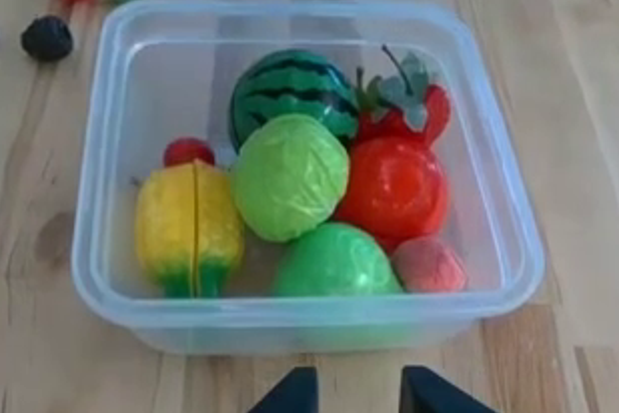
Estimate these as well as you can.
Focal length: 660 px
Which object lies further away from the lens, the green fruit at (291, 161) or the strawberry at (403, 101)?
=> strawberry
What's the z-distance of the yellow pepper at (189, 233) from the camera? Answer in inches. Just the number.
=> 10.5
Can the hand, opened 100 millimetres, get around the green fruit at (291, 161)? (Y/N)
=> Y
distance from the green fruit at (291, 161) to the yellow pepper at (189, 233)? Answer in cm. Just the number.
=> 5.1
